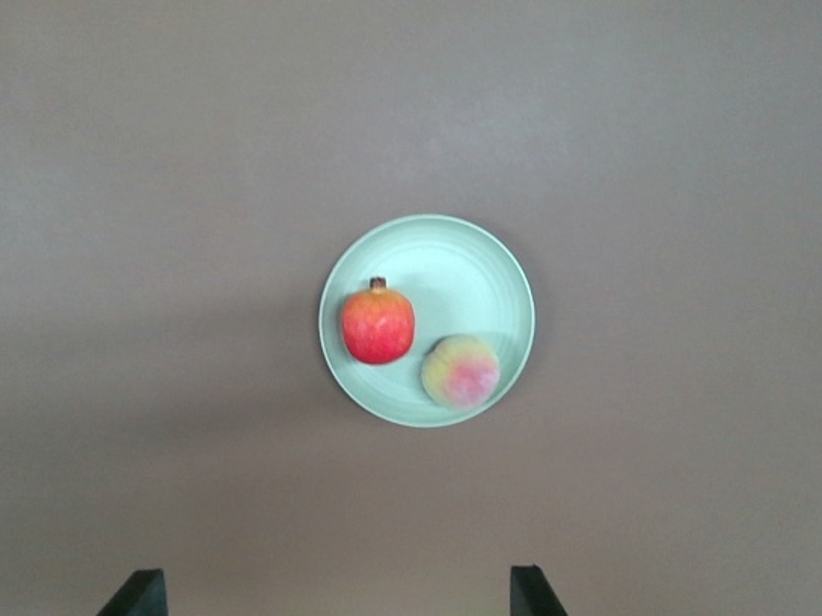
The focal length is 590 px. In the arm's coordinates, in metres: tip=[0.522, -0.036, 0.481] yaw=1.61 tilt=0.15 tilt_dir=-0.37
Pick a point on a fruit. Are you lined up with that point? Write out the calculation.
Fruit: pixel (379, 313)
Spot straight below the gripper: (387, 320)
Offset right in the image: about -0.008 m
Offset up in the image: about 0.007 m
Image right, in the arm's axes = (cos(yaw), sin(yaw)) = (cos(1.61), sin(1.61)) = (-0.039, 0.999)
Image up, in the arm's axes = (-sin(yaw), cos(yaw)) = (-0.999, -0.039)
Move = offset right * image right + offset up * image up = -0.008 * (-0.039, 0.999) + 0.007 * (-0.999, -0.039) = (-0.007, -0.008) m
Goal = tip + move = (0.522, -0.036) + (-0.007, -0.008) = (0.515, -0.044) m
Distance to move = sqrt((-0.007)^2 + (-0.008)^2) = 0.011 m
Lined up (within 0.02 m)? 0.011 < 0.02, so yes
